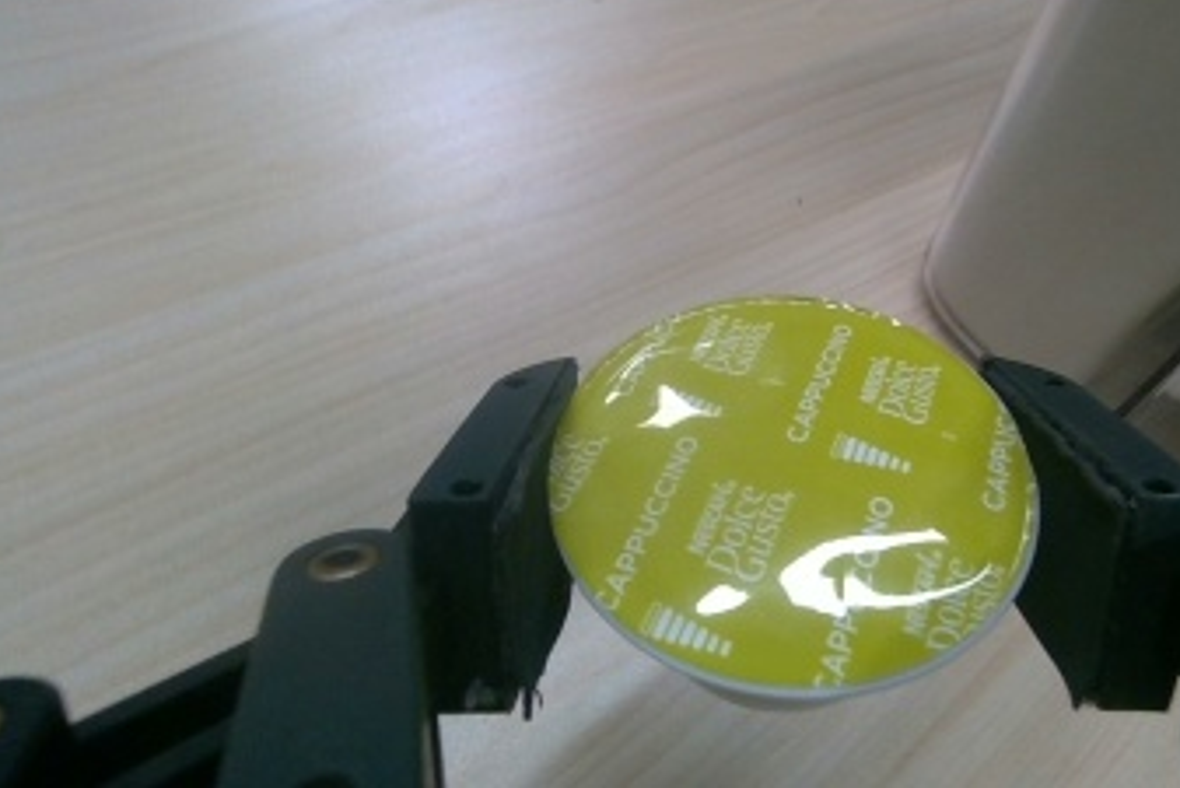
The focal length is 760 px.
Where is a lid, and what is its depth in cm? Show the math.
Pixel: (793, 499)
Endpoints: (551, 499), (1034, 499)
Apparent size = 1034 − 551 = 483 px
True size ≈ 4.9 cm
Distance = focal length × true size ÷ apparent size = 760 × 4.9 ÷ 483 = 7.7 cm
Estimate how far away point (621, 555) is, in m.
0.074
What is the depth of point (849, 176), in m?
0.273
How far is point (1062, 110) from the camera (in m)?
0.173
